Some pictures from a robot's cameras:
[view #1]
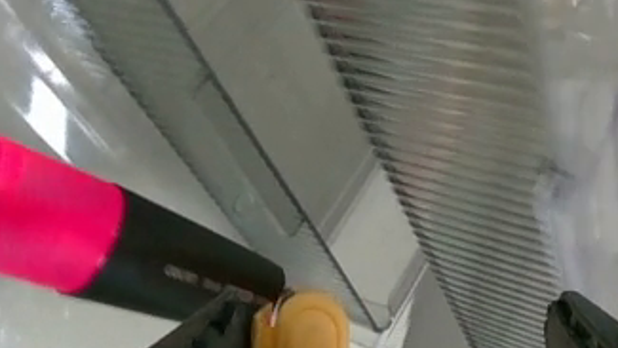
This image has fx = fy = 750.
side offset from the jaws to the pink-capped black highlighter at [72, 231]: left by 0.07 m
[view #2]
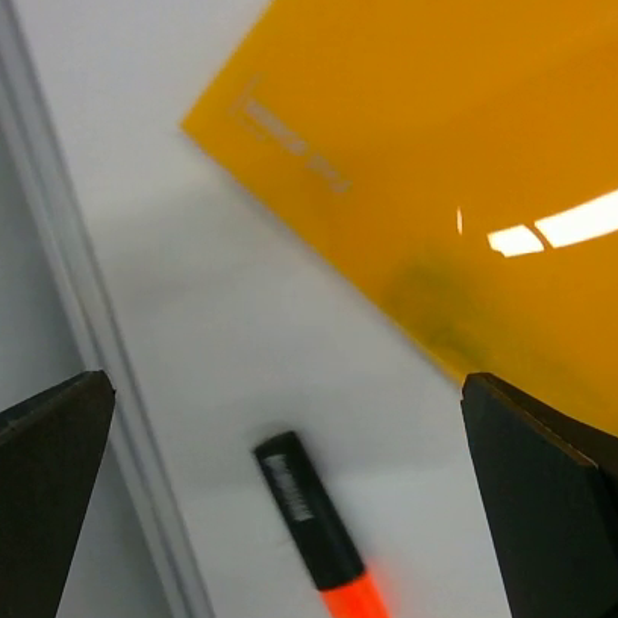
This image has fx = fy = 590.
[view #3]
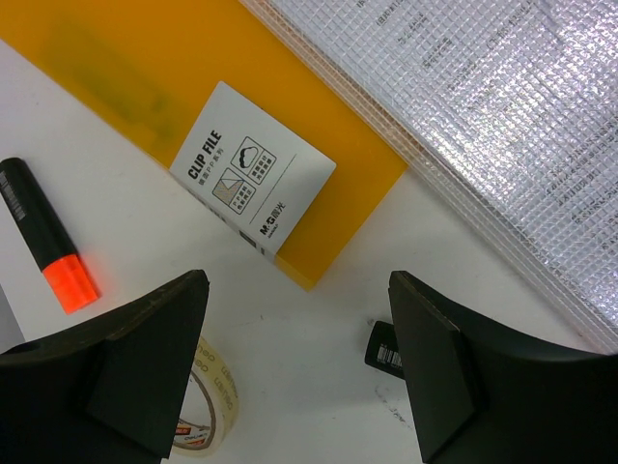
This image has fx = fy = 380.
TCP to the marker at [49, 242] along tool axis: 0.06 m
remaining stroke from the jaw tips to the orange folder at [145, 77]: 0.10 m
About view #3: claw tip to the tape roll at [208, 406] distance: 0.13 m
